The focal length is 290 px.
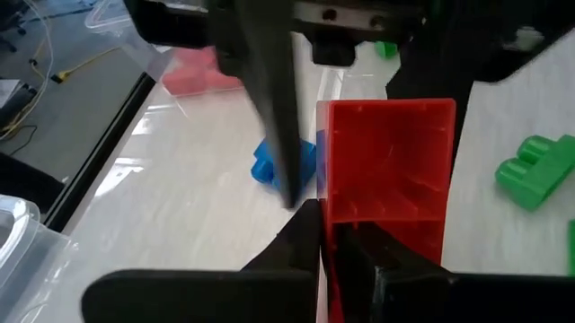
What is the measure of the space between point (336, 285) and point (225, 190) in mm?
280

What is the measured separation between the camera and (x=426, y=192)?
0.086m

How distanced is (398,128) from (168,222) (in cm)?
32.7

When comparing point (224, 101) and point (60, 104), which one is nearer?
point (224, 101)

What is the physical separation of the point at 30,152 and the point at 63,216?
2253 mm

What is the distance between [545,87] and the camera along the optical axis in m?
0.304

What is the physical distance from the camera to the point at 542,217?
243mm

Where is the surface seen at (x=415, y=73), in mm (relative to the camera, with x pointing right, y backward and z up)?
(53, -122, 39)

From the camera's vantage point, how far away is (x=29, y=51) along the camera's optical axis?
3.030m

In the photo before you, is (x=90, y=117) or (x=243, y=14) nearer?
(x=243, y=14)

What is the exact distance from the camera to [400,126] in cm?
8.9

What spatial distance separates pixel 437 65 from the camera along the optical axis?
104mm

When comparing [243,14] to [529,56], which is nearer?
[243,14]

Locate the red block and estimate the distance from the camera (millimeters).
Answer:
(386,170), 93 millimeters

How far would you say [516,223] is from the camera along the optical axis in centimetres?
24.6

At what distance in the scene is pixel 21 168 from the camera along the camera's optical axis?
1.050 m

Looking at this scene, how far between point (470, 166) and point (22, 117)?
3.166m

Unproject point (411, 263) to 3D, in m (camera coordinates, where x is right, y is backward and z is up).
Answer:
(0.025, -0.061, -0.021)
